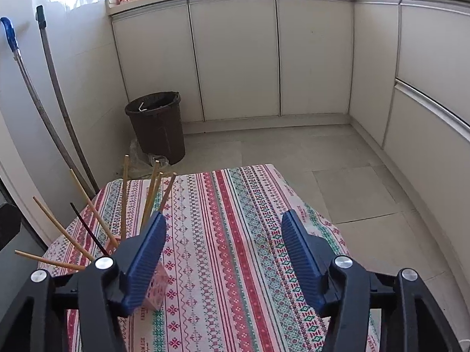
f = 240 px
Looking at the dark bin, how wide is it?

~214 millimeters

Is the wooden chopstick at pixel (35, 258) or the dark bin the nearer one?

the wooden chopstick

